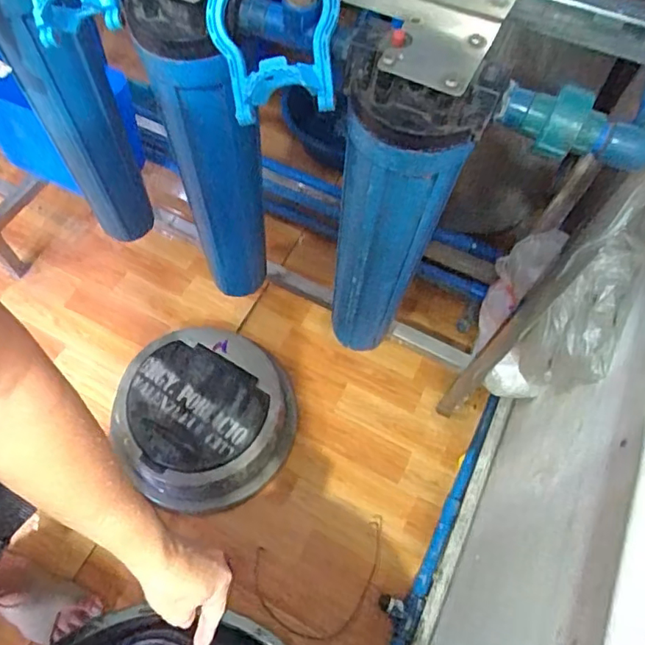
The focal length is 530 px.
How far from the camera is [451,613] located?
0.905 metres

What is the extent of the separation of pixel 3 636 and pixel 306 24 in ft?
3.700

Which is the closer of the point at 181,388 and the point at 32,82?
the point at 32,82

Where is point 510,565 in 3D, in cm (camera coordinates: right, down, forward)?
(26.2, 34.2, 78.5)

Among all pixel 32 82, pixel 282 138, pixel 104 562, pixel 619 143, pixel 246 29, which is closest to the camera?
pixel 619 143

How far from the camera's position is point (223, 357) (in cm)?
111.6

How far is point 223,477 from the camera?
1007 millimetres

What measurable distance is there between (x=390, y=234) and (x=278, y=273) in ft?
1.830

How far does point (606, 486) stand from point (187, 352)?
0.782 metres

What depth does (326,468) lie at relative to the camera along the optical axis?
113.2 cm

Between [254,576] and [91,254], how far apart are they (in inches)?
35.49

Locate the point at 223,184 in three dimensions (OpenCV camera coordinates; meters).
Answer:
(-0.135, -0.188, 0.702)

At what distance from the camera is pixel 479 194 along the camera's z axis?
114.6 cm

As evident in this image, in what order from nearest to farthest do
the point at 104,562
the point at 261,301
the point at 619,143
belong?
1. the point at 619,143
2. the point at 104,562
3. the point at 261,301

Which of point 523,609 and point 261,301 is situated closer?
point 523,609

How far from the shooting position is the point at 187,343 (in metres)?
1.118

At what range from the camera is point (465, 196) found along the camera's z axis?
3.831 ft

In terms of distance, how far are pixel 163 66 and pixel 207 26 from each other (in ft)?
0.242

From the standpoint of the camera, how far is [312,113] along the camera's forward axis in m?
1.365

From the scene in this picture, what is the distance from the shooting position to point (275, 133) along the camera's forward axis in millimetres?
1629

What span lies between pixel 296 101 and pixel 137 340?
74.3 centimetres

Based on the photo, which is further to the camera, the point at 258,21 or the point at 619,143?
the point at 258,21

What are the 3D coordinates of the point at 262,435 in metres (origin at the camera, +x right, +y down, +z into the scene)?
(-0.118, 0.219, 1.040)
